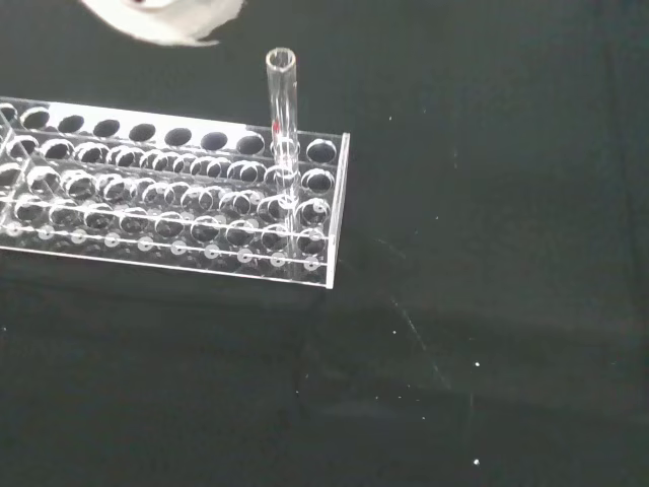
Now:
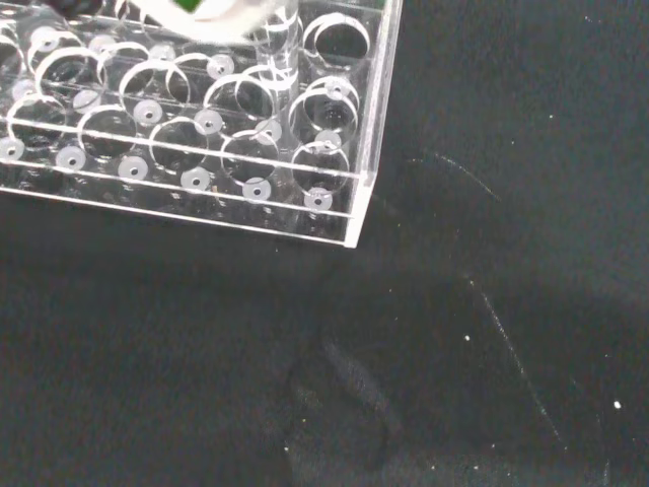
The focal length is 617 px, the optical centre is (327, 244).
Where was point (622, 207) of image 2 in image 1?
[478, 262]
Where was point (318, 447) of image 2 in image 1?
[315, 392]
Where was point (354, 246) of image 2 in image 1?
[331, 287]
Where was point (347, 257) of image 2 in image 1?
[327, 293]
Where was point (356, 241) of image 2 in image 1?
[332, 285]
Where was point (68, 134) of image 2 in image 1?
[175, 234]
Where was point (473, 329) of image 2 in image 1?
[398, 328]
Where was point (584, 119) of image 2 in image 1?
[456, 217]
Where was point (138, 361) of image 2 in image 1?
[215, 350]
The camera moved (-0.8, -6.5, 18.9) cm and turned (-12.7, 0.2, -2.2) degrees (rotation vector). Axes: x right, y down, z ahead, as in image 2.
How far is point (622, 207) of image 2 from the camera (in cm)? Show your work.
Same point in image 1: (478, 262)
Lens distortion: small
Corrected for the turn = (478, 262) rotated by (12.7, -0.2, 2.2) degrees = (480, 130)
Shift in x = 480 - 622 = -142 px
Pixels from centre = 480 - 327 = 153 px
Depth = (focal length * move right - pixels from centre * move ahead) / shift = (617 * (-0.8) - 153 * 18.9) / (-142) = (-493.6 - 2891.7) / (-142) = -3385.3 / (-142) = 23.8 cm
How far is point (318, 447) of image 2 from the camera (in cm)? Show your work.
Same point in image 1: (315, 392)
Lens distortion: small
Corrected for the turn = (315, 392) rotated by (12.7, -0.2, 2.2) degrees = (310, 252)
Shift in y = 252 - 447 = -195 px
Pixels from centre = 252 - 244 = 8 px
Depth = (focal length * move down - pixels from centre * move ahead) / shift = (617 * (-6.5) - 8 * 18.9) / (-195) = (-4010.5 - 151.2) / (-195) = -4161.7 / (-195) = 21.3 cm
